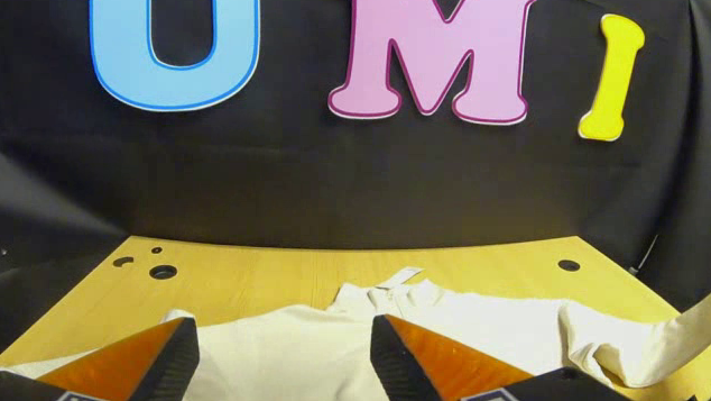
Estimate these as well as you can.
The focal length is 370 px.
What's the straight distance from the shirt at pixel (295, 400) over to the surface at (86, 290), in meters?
I get 0.434 meters.
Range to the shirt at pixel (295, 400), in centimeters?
35.6 centimeters from the camera.
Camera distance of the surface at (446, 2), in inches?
Roughly 18.7 inches from the viewpoint.
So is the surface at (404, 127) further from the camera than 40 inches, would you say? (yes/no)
no
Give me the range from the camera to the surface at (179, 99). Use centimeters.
It's roughly 49.9 centimeters from the lens.
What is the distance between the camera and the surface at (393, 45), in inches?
19.9 inches or so.
